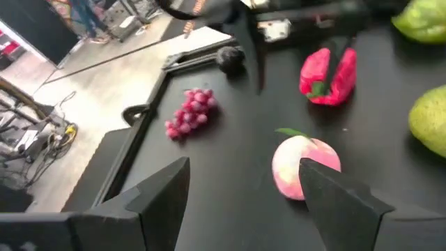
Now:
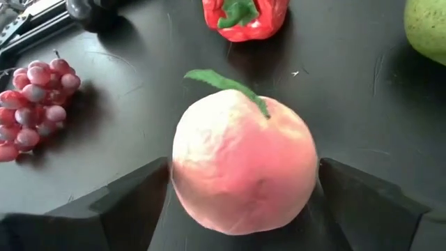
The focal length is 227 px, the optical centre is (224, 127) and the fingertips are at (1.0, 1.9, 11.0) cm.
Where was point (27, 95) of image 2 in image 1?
[193, 106]
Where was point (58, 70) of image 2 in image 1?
[207, 95]
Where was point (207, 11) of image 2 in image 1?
[302, 85]
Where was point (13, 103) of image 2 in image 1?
[186, 109]
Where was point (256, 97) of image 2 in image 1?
[310, 138]
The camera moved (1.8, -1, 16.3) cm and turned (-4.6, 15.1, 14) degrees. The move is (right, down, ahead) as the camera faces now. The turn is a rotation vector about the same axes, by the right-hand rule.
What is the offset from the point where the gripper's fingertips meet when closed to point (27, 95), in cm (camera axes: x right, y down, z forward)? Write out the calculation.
Same point in image 1: (193, 106)
Lens distortion: small
Without the rotation = (193, 106) rotated by (4.6, -15.1, -14) degrees = (121, 102)
Disparity in x = 121 − 27 = 94 px
Pixels from centre = 121 − 224 = -103 px
Depth = (focal length × move right − pixels from centre × move ahead) / disparity = (227 × 1.8 − (-103) × 16.3) / 94 = (408.6 − (-1678.9)) / 94 = 2087.5 / 94 = 22.2 cm
Right of the camera ≈ -19.6 cm
Down from the camera ≈ -3.2 cm
From the fingertips = (right, down, depth) − fingertips = (-19.6, -3.2, 22.2) − (1.0, 1.9, 11.0) = (-20.6, -5.1, 11.2) cm
Between the fingers? no
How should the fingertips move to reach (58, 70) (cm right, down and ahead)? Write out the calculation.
Same point in image 1: (207, 95)
Lens distortion: small
Without the rotation = (207, 95) rotated by (4.6, -15.1, -14) degrees = (134, 87)
Disparity in x = 134 − 58 = 76 px
Pixels from centre = 134 − 224 = -90 px
Depth = (focal length × move right − pixels from centre × move ahead) / disparity = (227 × 1.8 − (-90) × 16.3) / 76 = (408.6 − (-1467)) / 76 = 1875.6 / 76 = 24.7 cm
Right of the camera ≈ -18.4 cm
Down from the camera ≈ -6.3 cm
From the fingertips = (right, down, depth) − fingertips = (-18.4, -6.3, 24.7) − (1.0, 1.9, 11.0) = (-19.4, -8.2, 13.7) cm
Between the fingers? no
